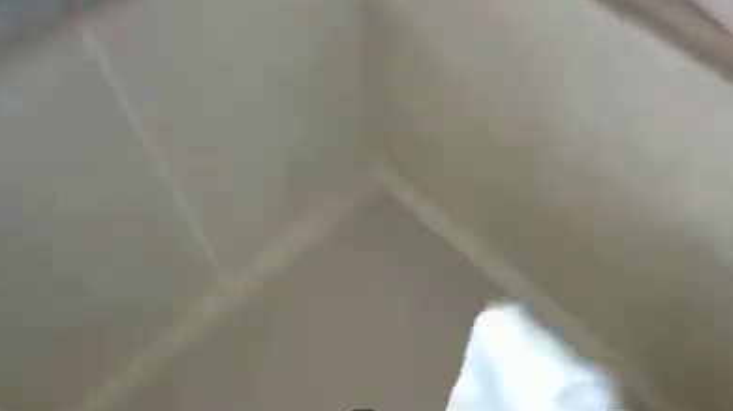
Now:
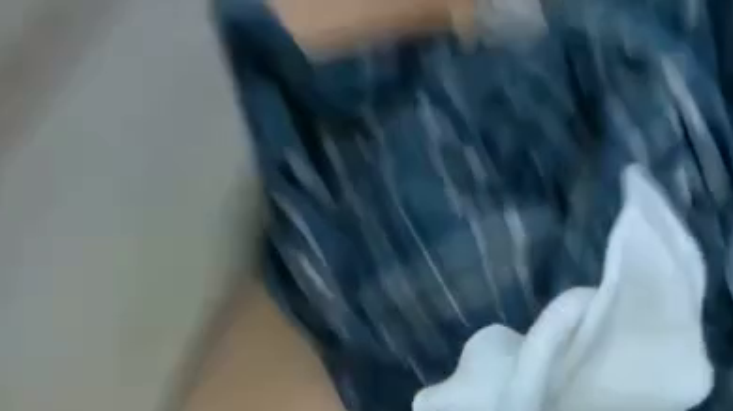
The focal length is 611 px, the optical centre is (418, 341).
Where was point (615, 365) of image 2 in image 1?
moved
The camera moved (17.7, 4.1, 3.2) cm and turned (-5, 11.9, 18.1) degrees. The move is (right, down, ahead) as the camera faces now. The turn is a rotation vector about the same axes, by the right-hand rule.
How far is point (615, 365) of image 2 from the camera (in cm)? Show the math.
In image 1: it moved, so can't triangulate
Depth ≈ 10.7 cm
